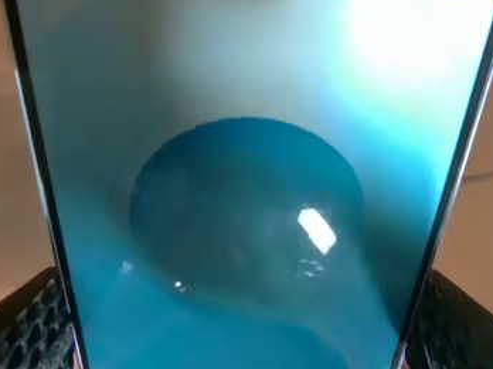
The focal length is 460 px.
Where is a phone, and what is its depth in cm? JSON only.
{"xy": [255, 69], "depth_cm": 7.0}
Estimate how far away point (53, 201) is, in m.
0.082
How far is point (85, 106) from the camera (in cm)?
7.3
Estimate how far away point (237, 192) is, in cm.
8.1
